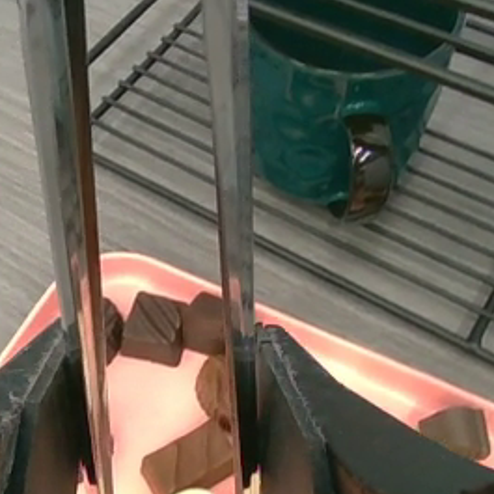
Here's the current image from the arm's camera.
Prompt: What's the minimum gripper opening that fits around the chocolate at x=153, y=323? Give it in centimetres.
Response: 2.3

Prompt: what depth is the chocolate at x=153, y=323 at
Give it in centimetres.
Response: 30.7

